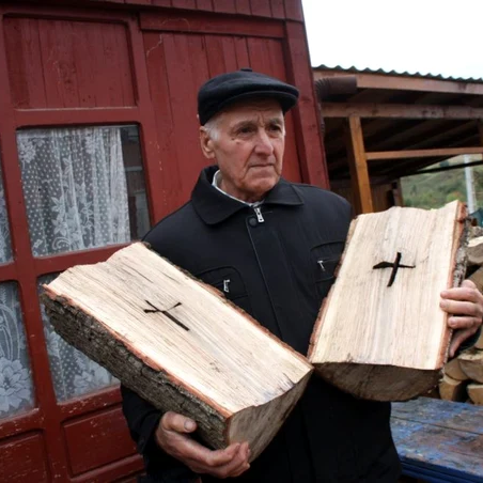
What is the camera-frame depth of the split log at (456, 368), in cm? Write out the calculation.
Opposite edges: (452, 358), (464, 381)
Physical size across the line of sight ≈ 17.8 cm
Apparent size = √((464 − 452)² + (381 − 358)²) = 26 px
Focal length ≈ 530 px
Depth = focal length × physical size ÷ apparent size = 530 × 17.8 ÷ 26 = 362.8 cm
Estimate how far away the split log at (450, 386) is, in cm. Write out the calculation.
Opposite edges: (438, 388), (465, 388)
Physical size across the line of sight ≈ 19.2 cm
Apparent size = 465 − 438 = 27 px
Depth = focal length × physical size ÷ apparent size = 530 × 19.2 ÷ 27 = 376.9 cm
